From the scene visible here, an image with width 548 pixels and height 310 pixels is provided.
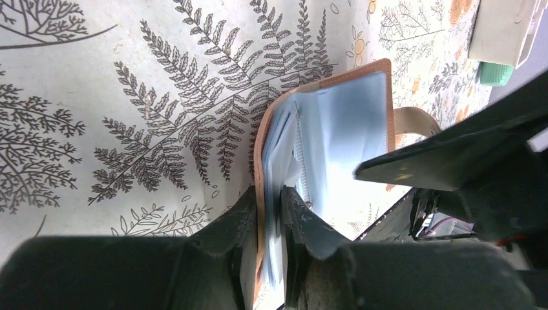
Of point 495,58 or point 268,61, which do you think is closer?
point 268,61

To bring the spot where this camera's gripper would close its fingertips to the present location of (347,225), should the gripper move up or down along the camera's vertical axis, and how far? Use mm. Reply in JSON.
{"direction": "down", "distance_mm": 49}

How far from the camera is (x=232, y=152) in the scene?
14.9 cm

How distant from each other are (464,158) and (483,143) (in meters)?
0.01

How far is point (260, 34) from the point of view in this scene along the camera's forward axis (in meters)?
0.14

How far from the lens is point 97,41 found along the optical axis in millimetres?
94

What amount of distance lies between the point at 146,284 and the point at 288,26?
150 millimetres

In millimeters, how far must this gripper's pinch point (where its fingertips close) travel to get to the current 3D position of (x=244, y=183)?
20

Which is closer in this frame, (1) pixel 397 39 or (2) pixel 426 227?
(1) pixel 397 39

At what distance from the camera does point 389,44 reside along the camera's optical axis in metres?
0.24

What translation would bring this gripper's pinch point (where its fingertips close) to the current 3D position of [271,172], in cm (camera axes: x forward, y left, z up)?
(-0.9, 0.0, 1.2)

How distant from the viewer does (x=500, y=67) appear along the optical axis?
45.8 centimetres

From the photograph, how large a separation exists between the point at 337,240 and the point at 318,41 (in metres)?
0.13

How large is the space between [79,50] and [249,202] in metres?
0.08

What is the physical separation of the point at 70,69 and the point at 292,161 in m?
0.11

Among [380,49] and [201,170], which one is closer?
[201,170]

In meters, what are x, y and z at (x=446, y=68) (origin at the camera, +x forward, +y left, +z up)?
(0.357, -0.221, 0.116)

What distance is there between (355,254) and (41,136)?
0.11m

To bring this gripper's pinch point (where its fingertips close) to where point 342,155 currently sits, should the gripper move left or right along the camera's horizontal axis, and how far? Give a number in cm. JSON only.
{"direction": "right", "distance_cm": 5.0}

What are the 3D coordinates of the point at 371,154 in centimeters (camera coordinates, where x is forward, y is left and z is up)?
(20.9, -7.3, 0.2)

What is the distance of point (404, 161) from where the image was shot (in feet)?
0.52

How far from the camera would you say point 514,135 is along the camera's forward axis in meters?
0.14

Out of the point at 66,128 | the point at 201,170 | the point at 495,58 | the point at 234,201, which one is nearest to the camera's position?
the point at 66,128

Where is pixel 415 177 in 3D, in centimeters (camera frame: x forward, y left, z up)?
(17.2, -8.7, -1.2)

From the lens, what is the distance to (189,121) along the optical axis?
4.95 inches

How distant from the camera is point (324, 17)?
16.9cm

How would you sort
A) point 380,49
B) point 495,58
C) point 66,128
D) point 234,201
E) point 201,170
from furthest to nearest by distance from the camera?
1. point 495,58
2. point 380,49
3. point 234,201
4. point 201,170
5. point 66,128
